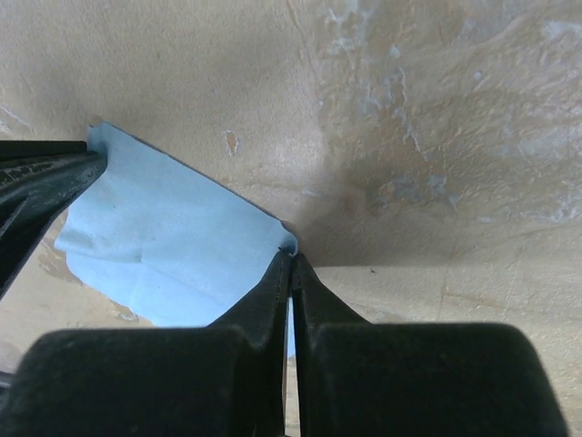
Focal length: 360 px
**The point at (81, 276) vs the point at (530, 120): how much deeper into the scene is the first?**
About 12.3 cm further away.

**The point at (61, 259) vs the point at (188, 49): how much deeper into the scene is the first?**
About 10.5 cm further away.

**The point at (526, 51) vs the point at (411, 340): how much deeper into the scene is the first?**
About 4.5 cm further away.

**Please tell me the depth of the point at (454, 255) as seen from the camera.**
The point at (454, 255) sits about 12.6 cm away.

